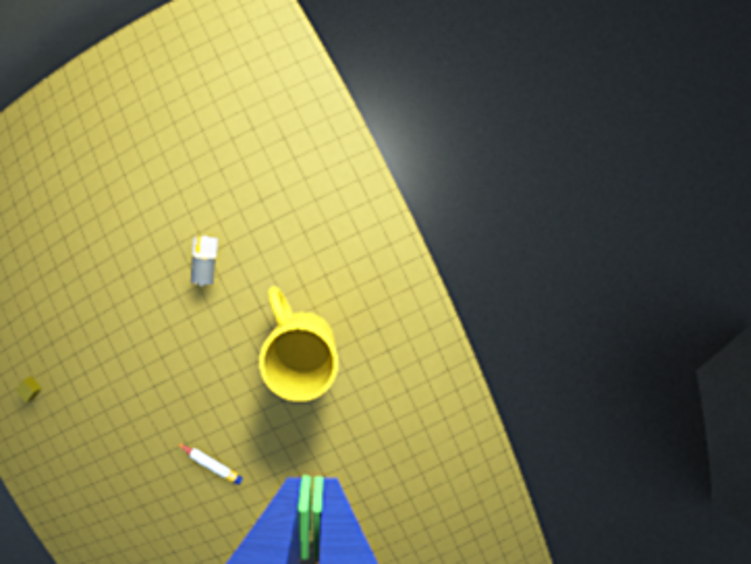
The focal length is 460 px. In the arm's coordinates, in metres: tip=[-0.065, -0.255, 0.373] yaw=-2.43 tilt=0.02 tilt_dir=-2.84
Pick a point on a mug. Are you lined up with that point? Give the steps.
Mug: pixel (297, 353)
Where the gripper would land: (319, 332)
Offset right in the picture ≈ -0.025 m
Offset up in the picture ≈ -0.038 m
Picture right, in the arm's axes = (cos(yaw), sin(yaw)) = (cos(-2.43), sin(-2.43)) = (-0.757, -0.653)
Picture up, in the arm's axes = (-sin(yaw), cos(yaw)) = (0.653, -0.757)
Move = offset right · picture right + offset up · picture up = -0.025 · (-0.757, -0.653) + (-0.038) · (0.653, -0.757) = (-0.006, 0.045) m
New position = tip + move = (-0.065, -0.255) + (-0.006, 0.045) = (-0.071, -0.210) m
Distance to move = √((-0.006)² + 0.045²) = 0.045 m
Lined up (within 0.02 m)? 0.045 ≥ 0.02, so no
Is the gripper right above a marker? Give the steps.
Marker: pixel (212, 465)
Where the gripper would land: (319, 332)
Offset right in the picture ≈ -0.129 m
Offset up in the picture ≈ -0.175 m
Picture right, in the arm's axes = (cos(yaw), sin(yaw)) = (cos(-2.43), sin(-2.43)) = (-0.757, -0.653)
Picture up, in the arm's axes = (-sin(yaw), cos(yaw)) = (0.653, -0.757)
Move = offset right · picture right + offset up · picture up = -0.129 · (-0.757, -0.653) + (-0.175) · (0.653, -0.757) = (-0.017, 0.217) m
New position = tip + move = (-0.065, -0.255) + (-0.017, 0.217) = (-0.082, -0.038) m
Distance to move = √((-0.017)² + 0.217²) = 0.218 m
Lined up (within 0.02 m)? 0.218 ≥ 0.02, so no
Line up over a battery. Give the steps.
Battery: pixel (204, 260)
Where the gripper would land: (319, 332)
Offset right in the picture ≈ -0.125 m
Offset up in the picture ≈ 0.065 m
Picture right, in the arm's axes = (cos(yaw), sin(yaw)) = (cos(-2.43), sin(-2.43)) = (-0.757, -0.653)
Picture up, in the arm's axes = (-sin(yaw), cos(yaw)) = (0.653, -0.757)
Move = offset right · picture right + offset up · picture up = -0.125 · (-0.757, -0.653) + 0.065 · (0.653, -0.757) = (0.137, 0.032) m
New position = tip + move = (-0.065, -0.255) + (0.137, 0.032) = (0.072, -0.223) m
Distance to move = √(0.137² + 0.032²) = 0.141 m
Lined up to begin with (within 0.02 m)? 0.141 ≥ 0.02, so no
